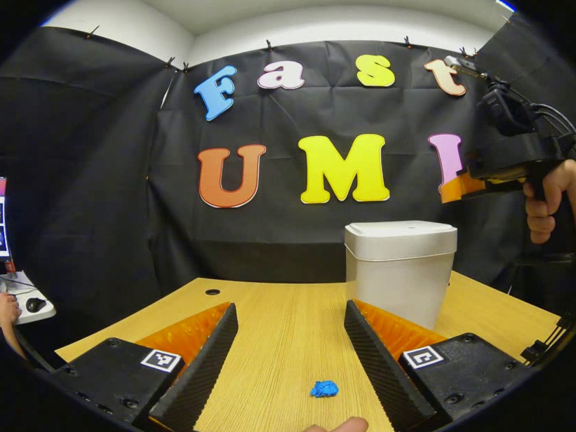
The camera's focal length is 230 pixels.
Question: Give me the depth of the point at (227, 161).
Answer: I'd estimate 83.0 centimetres.

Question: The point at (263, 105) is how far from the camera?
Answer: The point at (263, 105) sits about 82.6 centimetres away.

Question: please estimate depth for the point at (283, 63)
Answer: About 81.6 centimetres from the camera.

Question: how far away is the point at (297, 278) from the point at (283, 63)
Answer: Roughly 106.2 centimetres in a straight line.

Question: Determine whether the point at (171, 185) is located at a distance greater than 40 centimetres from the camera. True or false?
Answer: True

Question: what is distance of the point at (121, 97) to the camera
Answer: Its depth is about 62.4 centimetres.

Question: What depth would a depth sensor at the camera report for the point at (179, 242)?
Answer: I'd say 84.8 centimetres.

